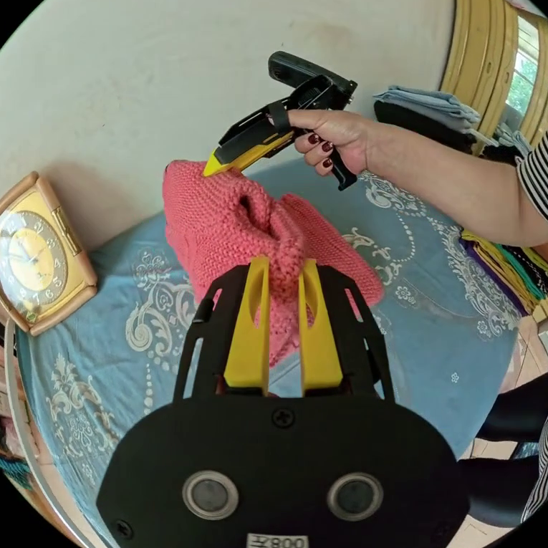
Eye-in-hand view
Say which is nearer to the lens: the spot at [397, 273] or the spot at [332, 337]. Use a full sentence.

In this photo, of the spot at [397, 273] and the spot at [332, 337], the one closer to the camera is the spot at [332, 337].

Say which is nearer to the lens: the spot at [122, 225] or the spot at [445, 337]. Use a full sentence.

In this photo, of the spot at [122, 225] and the spot at [445, 337], the one closer to the camera is the spot at [445, 337].

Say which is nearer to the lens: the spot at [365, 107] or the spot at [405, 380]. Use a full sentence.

In this photo, of the spot at [365, 107] and the spot at [405, 380], the one closer to the camera is the spot at [405, 380].

